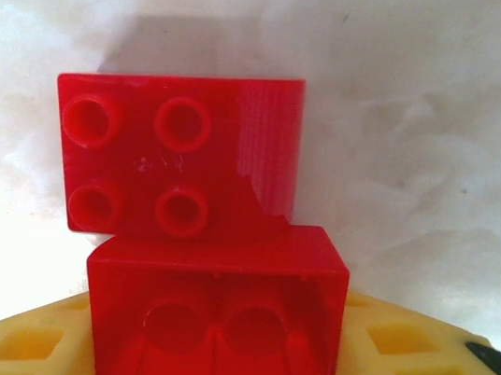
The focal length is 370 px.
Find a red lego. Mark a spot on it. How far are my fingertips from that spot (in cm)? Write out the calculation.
Where the fingertips would meet: pixel (211, 305), depth: about 9.3 cm
Red lego: pixel (199, 313), depth: about 7.2 cm
Ahead = object depth - fingertip depth = 7.2 - 9.3 = -2.1 cm
Right of the fingertips: about -0.2 cm
Down from the fingertips: about -0.6 cm
Straight-line distance = sqrt(ahead^2 + right^2 + down^2) = sqrt((-2.1)^2 + (-0.2)^2 + (-0.6)^2) = 2.2 cm
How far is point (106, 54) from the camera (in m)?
0.083
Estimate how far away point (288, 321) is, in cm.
7.2
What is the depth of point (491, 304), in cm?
9.2
